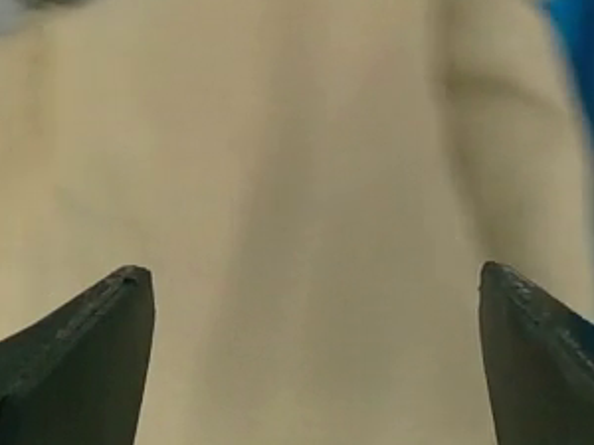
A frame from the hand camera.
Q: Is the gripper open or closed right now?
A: It is open.
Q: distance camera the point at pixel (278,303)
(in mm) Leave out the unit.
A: 238
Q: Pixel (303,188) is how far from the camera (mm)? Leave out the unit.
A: 239
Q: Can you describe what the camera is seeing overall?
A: The view is blurry and mostly filled by a pale tan surface that looks like soft, creased fabric. Two dark gripper fingers reach in from the lower left and lower right corners. There are small patches of other colours at the upper corners.
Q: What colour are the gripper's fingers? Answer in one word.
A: Black
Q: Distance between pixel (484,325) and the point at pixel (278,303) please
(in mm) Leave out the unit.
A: 103
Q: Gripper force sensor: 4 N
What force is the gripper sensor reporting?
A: The gripper force sensor reports 4 N.
